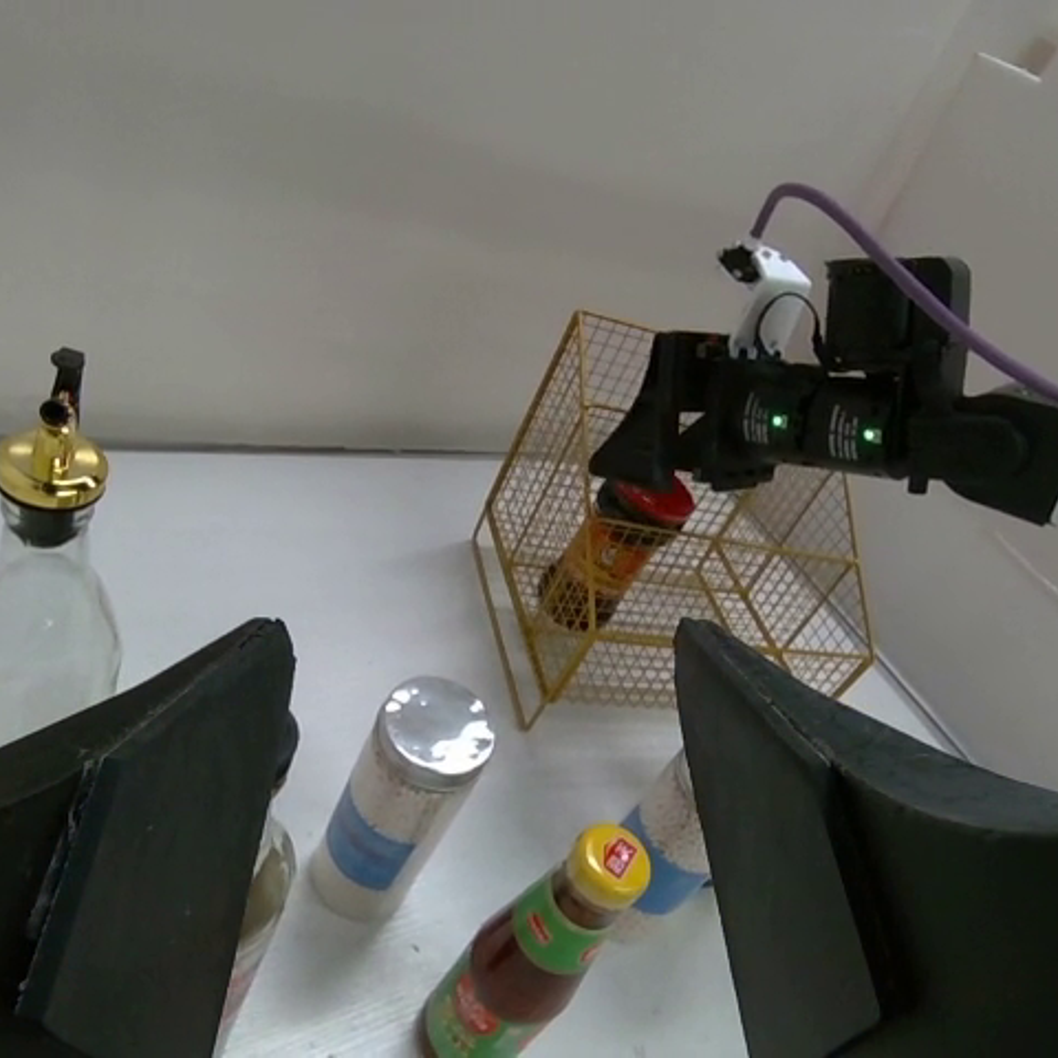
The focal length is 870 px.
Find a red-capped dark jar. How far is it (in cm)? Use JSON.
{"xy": [633, 523], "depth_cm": 61.5}
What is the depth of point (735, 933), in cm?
11.2
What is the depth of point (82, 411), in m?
0.683
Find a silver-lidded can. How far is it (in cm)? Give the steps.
Location: (428, 748)
Edges: (351, 775), (448, 823)
Size in the image = √((448 - 351)² + (823 - 775)²) = 108 px
True size ≈ 5.4 cm
Distance from the camera = focal length × true size / size in the image = 870 × 5.4 / 108 = 43.5 cm
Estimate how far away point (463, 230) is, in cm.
72.8
